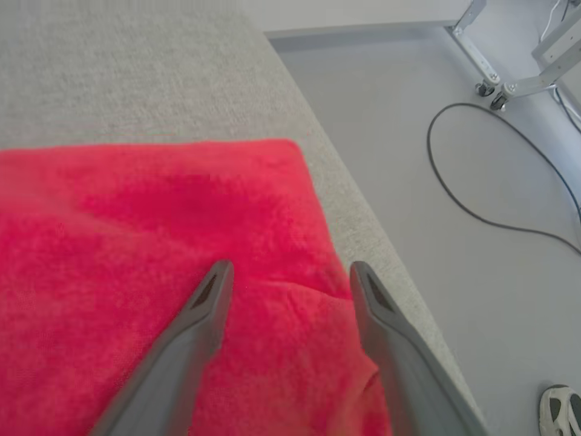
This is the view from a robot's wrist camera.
[INFO] the point at (100, 114)–the point at (506, 227) distance (millimeters): 650
[INFO] the point at (131, 100) depth (from camera) (millimeters): 183
[INFO] the point at (564, 418) / the point at (0, 18) distance (millimeters): 762
[INFO] the point at (206, 79) z-depth (millimeters): 211
[INFO] the point at (0, 18) range from camera (millimeters): 190
